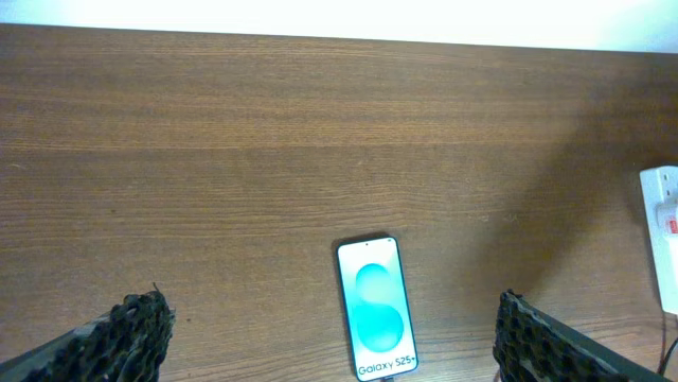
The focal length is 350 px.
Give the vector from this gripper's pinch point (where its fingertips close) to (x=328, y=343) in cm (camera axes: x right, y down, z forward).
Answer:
(-1.2, 14.1, 30.2)

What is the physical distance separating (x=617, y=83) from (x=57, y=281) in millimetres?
801

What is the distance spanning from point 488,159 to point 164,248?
0.42m

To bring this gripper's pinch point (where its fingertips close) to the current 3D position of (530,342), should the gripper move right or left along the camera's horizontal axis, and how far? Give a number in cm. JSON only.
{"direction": "right", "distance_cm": 4.7}

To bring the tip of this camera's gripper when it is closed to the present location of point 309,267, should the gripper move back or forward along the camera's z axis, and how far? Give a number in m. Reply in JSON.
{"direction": "forward", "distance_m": 0.312}

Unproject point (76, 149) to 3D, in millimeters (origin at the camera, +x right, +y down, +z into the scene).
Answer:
(-294, -48, 381)

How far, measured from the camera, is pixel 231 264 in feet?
1.29

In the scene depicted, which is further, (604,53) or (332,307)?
(604,53)

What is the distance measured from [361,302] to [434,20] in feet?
1.19

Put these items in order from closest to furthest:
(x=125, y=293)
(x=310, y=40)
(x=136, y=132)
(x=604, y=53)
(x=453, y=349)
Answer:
(x=125, y=293)
(x=136, y=132)
(x=453, y=349)
(x=310, y=40)
(x=604, y=53)

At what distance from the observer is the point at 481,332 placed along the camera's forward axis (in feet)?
1.42

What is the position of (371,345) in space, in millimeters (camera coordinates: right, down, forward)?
(36, 177, 398)

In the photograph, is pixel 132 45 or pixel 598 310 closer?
pixel 132 45

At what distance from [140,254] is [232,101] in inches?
8.06

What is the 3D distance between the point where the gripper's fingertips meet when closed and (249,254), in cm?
32.2

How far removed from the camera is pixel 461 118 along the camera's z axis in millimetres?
476

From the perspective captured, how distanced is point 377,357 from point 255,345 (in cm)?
14.0

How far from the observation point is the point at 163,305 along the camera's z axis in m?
0.09

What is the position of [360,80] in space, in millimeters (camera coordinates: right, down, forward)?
(27, -148, 456)

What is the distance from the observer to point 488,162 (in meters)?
0.47

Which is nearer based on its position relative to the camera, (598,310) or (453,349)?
(453,349)

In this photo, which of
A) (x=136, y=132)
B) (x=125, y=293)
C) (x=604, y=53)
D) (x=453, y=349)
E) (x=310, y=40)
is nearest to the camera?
(x=125, y=293)

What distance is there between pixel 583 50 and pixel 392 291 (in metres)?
0.48

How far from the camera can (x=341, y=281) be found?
406 millimetres

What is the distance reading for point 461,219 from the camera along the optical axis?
1.482 feet

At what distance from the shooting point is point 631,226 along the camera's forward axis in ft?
1.64

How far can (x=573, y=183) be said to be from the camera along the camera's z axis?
0.49 m
